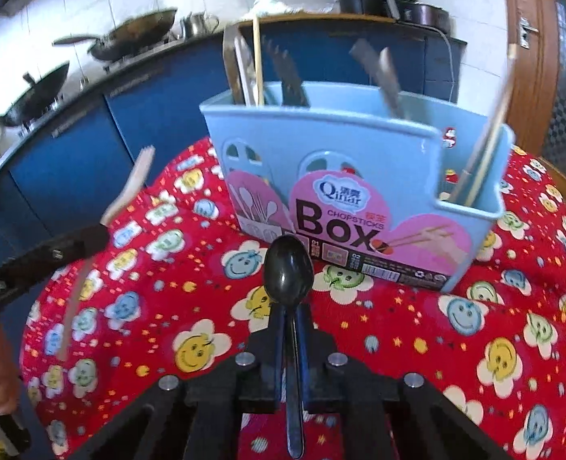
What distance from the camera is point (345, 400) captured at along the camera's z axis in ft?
0.189

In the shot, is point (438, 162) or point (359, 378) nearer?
point (359, 378)

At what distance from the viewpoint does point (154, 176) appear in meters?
0.650

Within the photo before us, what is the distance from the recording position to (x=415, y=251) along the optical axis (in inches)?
5.15

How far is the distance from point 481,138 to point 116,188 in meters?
0.786

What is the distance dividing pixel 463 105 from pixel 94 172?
5.731 ft

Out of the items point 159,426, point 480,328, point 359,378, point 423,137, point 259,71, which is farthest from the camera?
point 259,71

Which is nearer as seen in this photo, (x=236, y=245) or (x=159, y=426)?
(x=159, y=426)

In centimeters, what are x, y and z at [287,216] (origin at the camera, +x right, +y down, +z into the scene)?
(0.3, -0.9, 16.2)

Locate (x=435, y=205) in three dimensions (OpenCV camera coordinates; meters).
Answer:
(0.074, -0.013, 0.105)

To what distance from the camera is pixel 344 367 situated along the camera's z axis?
2.82 inches

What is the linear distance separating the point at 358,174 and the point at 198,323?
0.446 ft

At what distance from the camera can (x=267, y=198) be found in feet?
0.519

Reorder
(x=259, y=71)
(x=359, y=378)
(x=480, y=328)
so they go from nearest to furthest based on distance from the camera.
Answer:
(x=359, y=378) → (x=480, y=328) → (x=259, y=71)

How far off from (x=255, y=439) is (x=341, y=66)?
0.922 metres

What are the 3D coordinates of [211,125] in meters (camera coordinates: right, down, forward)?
(-0.046, -0.068, 0.147)

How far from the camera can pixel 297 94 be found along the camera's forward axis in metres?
0.112

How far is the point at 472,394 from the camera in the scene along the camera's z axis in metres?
0.085

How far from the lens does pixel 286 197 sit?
0.496 feet

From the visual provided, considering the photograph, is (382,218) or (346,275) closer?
(382,218)

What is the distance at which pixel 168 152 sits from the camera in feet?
2.076

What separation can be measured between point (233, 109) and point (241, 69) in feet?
0.200

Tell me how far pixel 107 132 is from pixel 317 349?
2.318 ft
